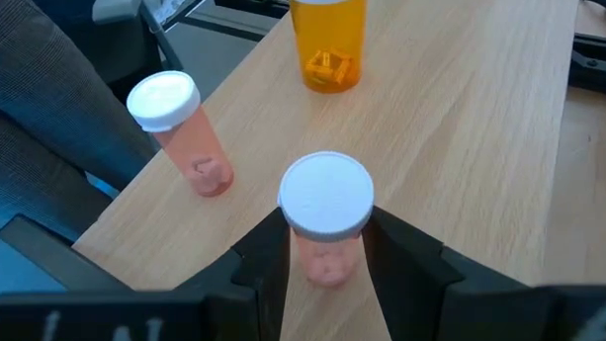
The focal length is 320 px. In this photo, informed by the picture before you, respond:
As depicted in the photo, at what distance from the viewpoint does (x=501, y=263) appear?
5.09 inches

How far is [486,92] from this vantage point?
18.3cm

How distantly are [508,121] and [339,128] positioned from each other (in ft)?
0.293

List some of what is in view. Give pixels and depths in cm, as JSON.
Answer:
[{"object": "orange bottle", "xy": [328, 40], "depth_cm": 16.8}, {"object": "pink bottle", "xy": [325, 222], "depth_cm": 8.6}]

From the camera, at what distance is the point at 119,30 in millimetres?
830

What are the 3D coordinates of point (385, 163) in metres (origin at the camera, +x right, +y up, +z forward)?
(0.042, 0.004, 0.163)

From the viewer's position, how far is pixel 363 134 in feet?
0.576

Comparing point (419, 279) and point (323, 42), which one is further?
point (323, 42)

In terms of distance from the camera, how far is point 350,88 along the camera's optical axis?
0.647 feet

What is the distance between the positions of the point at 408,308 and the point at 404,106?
134 millimetres

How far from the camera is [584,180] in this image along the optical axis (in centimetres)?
30.3

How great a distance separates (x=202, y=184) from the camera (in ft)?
0.510

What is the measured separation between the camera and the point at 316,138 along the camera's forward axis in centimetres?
17.8

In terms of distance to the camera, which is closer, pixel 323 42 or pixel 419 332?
pixel 419 332

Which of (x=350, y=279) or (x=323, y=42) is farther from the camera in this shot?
(x=323, y=42)

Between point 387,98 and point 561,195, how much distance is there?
9.01 inches

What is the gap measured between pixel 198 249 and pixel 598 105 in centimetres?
43.8

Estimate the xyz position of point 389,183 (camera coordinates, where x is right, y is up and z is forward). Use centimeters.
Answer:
(4.2, -0.6, 15.7)
